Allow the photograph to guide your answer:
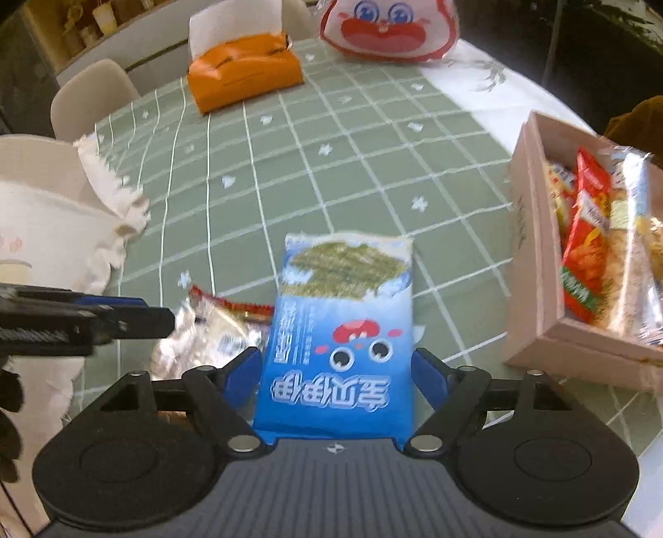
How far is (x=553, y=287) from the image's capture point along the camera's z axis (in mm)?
126

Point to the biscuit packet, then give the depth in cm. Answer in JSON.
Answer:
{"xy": [199, 331], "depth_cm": 18.7}

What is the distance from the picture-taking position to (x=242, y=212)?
0.26m

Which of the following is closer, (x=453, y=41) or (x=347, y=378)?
(x=347, y=378)

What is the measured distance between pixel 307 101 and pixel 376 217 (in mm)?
217

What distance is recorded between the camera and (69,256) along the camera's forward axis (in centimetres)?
22.3

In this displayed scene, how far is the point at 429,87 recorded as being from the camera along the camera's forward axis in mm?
338

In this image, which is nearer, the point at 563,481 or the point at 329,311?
the point at 563,481

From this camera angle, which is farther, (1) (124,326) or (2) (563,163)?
(2) (563,163)

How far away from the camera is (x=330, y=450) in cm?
5.7

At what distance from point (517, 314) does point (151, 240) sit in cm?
31.4

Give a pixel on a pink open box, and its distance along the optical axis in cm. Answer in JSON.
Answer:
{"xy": [534, 265], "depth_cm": 15.2}

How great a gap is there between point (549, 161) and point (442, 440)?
27.9 cm

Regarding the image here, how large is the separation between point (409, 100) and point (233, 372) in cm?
35.7

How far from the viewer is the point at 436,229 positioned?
22.8 centimetres

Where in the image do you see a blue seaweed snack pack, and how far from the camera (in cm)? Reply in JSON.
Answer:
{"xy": [340, 326], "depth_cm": 14.9}

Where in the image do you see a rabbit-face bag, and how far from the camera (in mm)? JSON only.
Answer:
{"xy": [389, 29], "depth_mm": 333}

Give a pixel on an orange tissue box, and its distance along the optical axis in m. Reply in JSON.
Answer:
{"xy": [245, 70], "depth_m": 0.332}

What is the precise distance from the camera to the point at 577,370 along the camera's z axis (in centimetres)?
14.6

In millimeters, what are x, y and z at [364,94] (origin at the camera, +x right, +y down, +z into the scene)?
(36, -234, 339)

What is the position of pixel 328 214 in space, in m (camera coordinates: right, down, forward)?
(-0.006, -0.053, 0.248)

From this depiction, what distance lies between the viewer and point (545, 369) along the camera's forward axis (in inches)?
6.25
